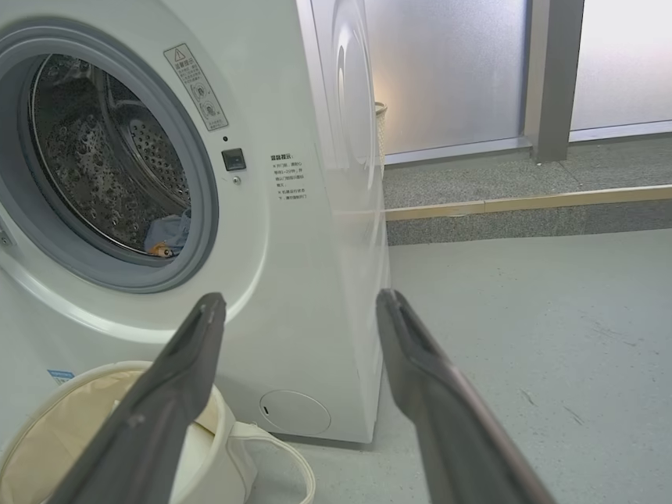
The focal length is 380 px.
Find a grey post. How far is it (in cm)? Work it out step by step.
Location: (553, 55)
Endpoints: (526, 64), (576, 66)
Span in pixels = sqrt((576 - 526)^2 + (66 - 64)^2) = 50 px
Real span ≈ 13.0 cm
Depth = focal length * real span / span in pixels = 380 * 13.0 / 50 = 98.8 cm
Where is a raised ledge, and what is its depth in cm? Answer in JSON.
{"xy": [584, 210], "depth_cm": 98.6}
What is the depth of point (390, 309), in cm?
9.6
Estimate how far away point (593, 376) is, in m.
0.654
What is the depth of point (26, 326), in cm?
67.4
